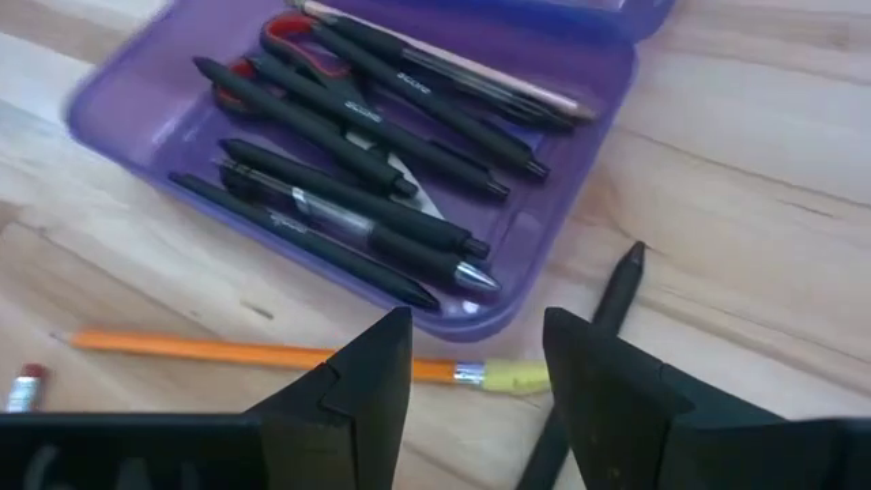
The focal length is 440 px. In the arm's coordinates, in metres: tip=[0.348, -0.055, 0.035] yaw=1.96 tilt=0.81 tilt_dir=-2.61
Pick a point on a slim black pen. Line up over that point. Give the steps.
Slim black pen: at (515, 155)
Spot straight below the gripper: (489, 361)
Gap right in the picture ≈ 0.014 m
Gap up in the picture ≈ 0.083 m
Picture right, in the arm's axes = (cos(yaw), sin(yaw)) = (cos(1.96), sin(1.96)) = (-0.379, 0.925)
Picture up, in the arm's axes = (-sin(yaw), cos(yaw)) = (-0.925, -0.379)
Move = gap right × picture right + gap up × picture up = 0.014 × (-0.379, 0.925) + 0.083 × (-0.925, -0.379) = (-0.082, -0.019) m
Target = tip + move = (0.348, -0.055) + (-0.082, -0.019) = (0.266, -0.074) m
Distance to move = √((-0.082)² + (-0.019)²) = 0.084 m
Already lined up (within 0.02 m)? 0.084 ≥ 0.02, so no
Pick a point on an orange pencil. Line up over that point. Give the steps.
Orange pencil: at (509, 376)
Spot straight below the gripper: (489, 361)
Gap right in the picture ≈ 0.007 m
Gap up in the picture ≈ -0.005 m
Picture right, in the arm's axes = (cos(yaw), sin(yaw)) = (cos(1.96), sin(1.96)) = (-0.379, 0.925)
Picture up, in the arm's axes = (-sin(yaw), cos(yaw)) = (-0.925, -0.379)
Move = gap right × picture right + gap up × picture up = 0.007 × (-0.379, 0.925) + (-0.005) × (-0.925, -0.379) = (0.002, 0.008) m
Target = tip + move = (0.348, -0.055) + (0.002, 0.008) = (0.350, -0.047) m
Distance to move = √(0.002² + 0.008²) = 0.008 m
Already lined up (within 0.02 m)? 0.008 < 0.02, so yes
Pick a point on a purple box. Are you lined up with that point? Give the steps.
Purple box: at (143, 116)
Spot straight below the gripper: (489, 361)
Gap right in the picture ≈ -0.164 m
Gap up in the picture ≈ 0.120 m
Picture right, in the arm's axes = (cos(yaw), sin(yaw)) = (cos(1.96), sin(1.96)) = (-0.379, 0.925)
Picture up, in the arm's axes = (-sin(yaw), cos(yaw)) = (-0.925, -0.379)
Move = gap right × picture right + gap up × picture up = -0.164 × (-0.379, 0.925) + 0.120 × (-0.925, -0.379) = (-0.049, -0.197) m
Target = tip + move = (0.348, -0.055) + (-0.049, -0.197) = (0.299, -0.252) m
Distance to move = √((-0.049)² + (-0.197)²) = 0.203 m
Lined up (within 0.02 m)? 0.203 ≥ 0.02, so no
